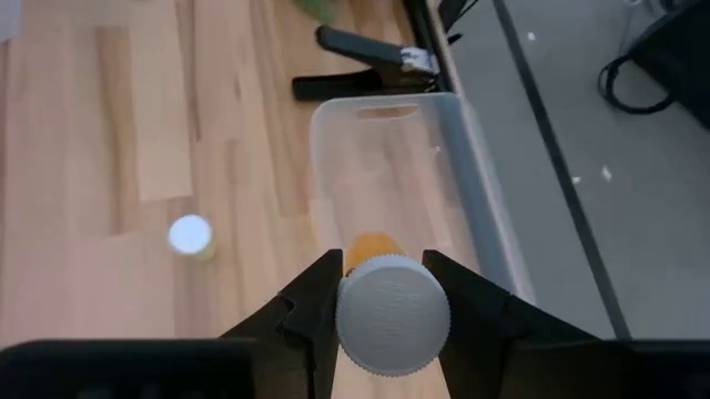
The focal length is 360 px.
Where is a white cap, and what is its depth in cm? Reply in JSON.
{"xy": [393, 314], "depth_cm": 8.3}
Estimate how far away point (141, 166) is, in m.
0.306
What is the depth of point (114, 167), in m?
0.300
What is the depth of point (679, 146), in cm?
170.1
